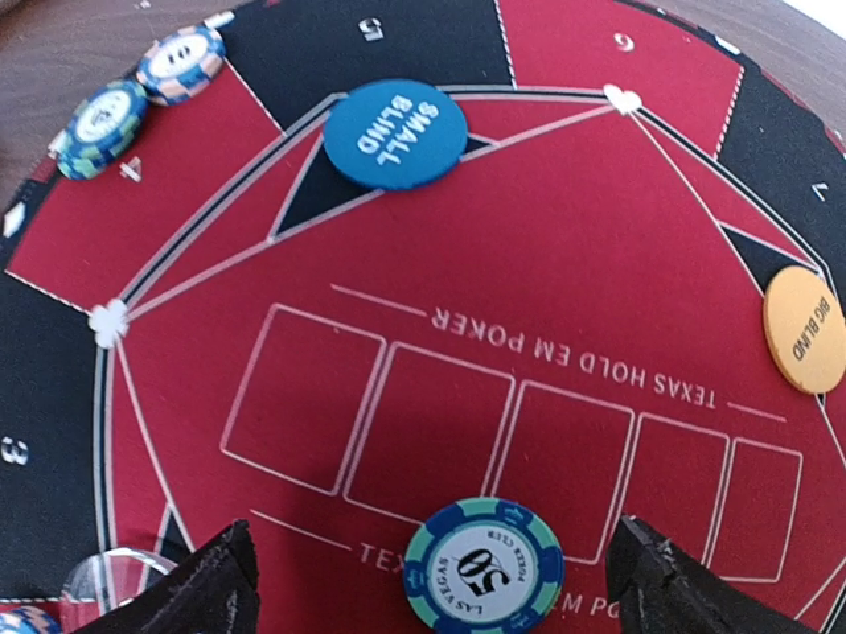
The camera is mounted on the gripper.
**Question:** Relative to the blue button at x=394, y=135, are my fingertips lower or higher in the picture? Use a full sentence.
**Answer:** In the picture, the fingertips appear lower than the blue button at x=394, y=135.

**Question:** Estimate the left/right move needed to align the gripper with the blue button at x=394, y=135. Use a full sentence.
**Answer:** Taken left-right from the claw, the blue button at x=394, y=135 is located 1.4 cm left.

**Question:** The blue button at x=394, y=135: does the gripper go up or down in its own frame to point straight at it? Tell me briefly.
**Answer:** Go up.

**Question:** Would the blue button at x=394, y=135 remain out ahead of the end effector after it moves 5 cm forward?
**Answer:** yep

